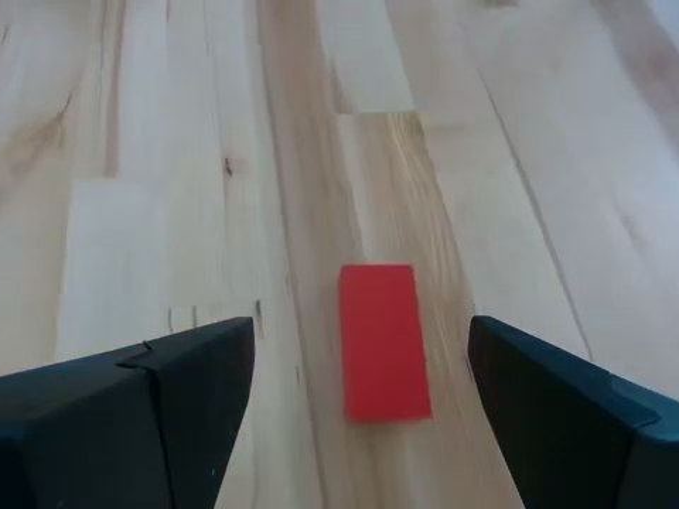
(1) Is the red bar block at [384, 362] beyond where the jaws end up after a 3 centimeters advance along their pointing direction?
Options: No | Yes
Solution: Yes
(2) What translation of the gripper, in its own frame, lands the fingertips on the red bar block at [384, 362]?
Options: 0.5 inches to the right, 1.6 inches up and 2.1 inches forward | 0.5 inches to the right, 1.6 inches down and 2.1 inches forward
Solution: 0.5 inches to the right, 1.6 inches down and 2.1 inches forward
